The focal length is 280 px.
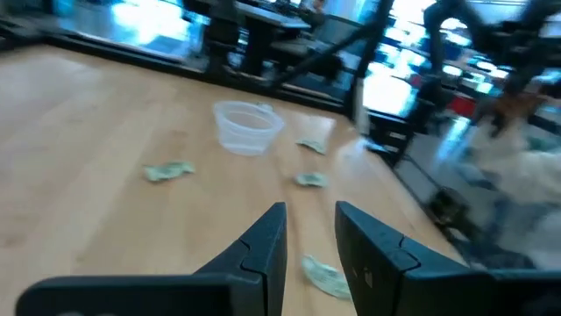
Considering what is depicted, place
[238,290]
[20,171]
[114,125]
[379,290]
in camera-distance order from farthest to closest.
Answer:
1. [114,125]
2. [20,171]
3. [379,290]
4. [238,290]

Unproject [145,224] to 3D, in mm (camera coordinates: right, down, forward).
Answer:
(-130, 60, 269)

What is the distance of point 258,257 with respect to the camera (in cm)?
6.5

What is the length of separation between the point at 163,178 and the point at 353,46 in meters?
0.604

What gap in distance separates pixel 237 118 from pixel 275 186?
0.150m

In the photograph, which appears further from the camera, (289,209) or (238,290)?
(289,209)

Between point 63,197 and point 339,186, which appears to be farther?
point 339,186

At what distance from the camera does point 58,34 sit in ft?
2.037

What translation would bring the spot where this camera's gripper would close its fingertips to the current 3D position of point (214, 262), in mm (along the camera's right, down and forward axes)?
(-25, 4, -46)

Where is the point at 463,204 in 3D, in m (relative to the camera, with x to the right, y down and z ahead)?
(0.252, 0.061, 0.392)

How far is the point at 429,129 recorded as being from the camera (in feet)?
2.833

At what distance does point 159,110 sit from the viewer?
0.493 meters

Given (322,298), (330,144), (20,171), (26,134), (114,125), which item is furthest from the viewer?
(330,144)

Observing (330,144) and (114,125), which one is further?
(330,144)

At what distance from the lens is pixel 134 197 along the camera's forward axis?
29.5 cm

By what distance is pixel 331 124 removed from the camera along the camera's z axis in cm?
70.1

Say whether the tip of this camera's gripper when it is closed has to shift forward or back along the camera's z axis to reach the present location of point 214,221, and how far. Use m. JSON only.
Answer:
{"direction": "forward", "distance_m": 0.187}

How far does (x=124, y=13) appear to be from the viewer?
3892mm

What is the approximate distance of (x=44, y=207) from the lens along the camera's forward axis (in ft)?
0.830

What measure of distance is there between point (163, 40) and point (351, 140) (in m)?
3.425

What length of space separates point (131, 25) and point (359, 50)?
148.50 inches

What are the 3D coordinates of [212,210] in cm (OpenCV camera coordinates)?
(-7.7, 5.4, 31.0)

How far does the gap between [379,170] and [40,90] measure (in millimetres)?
581

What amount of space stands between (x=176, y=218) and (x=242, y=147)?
0.550 ft

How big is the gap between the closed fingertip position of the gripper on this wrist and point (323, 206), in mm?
276

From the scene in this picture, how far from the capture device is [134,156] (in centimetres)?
35.5

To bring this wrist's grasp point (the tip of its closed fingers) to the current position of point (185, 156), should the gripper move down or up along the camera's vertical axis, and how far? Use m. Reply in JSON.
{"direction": "up", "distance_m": 0.025}
